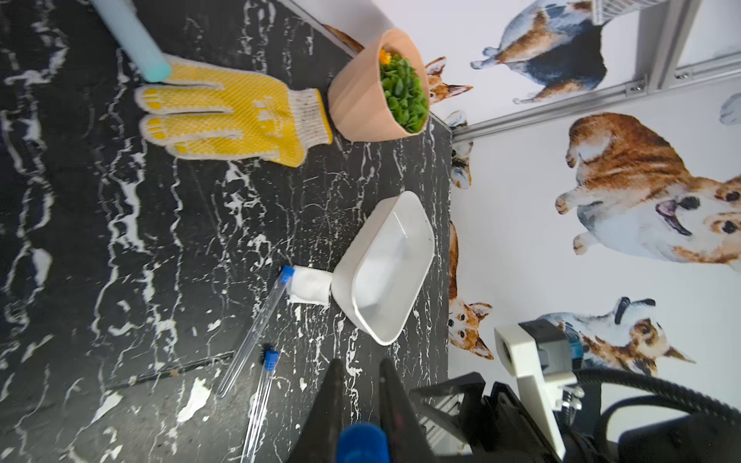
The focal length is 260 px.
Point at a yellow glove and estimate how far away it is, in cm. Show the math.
Pixel: (258, 119)
Edges: (225, 159), (242, 70)
Span in pixels = √((242 − 225)² + (159 − 70)²) = 91 px
Real span ≈ 10.7 cm
Distance from the camera = focal length × real span ÷ span in pixels = 260 × 10.7 ÷ 91 = 30.6 cm
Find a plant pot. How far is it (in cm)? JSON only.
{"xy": [361, 114], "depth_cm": 37.5}
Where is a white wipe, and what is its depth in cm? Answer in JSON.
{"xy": [307, 290], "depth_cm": 37.1}
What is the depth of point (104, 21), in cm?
23.4
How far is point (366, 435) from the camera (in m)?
0.08
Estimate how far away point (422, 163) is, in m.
0.65
